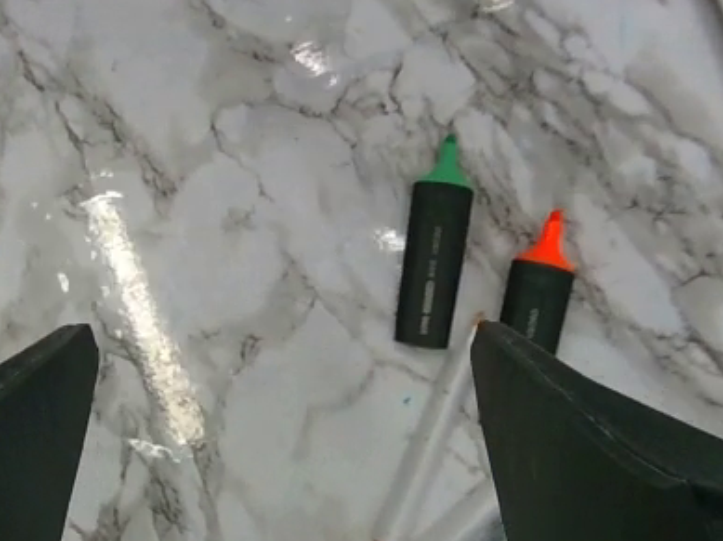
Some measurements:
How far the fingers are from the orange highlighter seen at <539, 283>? 191 millimeters
